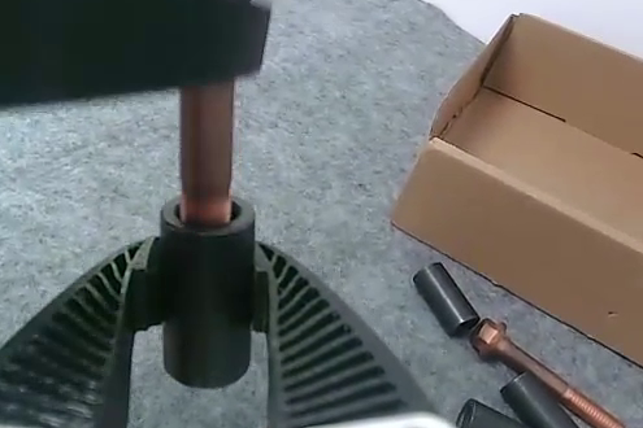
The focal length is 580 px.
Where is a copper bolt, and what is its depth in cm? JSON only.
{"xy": [490, 341], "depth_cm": 28.4}
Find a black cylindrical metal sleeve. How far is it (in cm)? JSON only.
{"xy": [455, 313], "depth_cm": 29.2}
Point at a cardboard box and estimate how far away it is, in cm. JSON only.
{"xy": [524, 187], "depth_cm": 28.5}
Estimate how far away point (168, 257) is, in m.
0.120
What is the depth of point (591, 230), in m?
0.273
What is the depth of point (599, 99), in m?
0.417
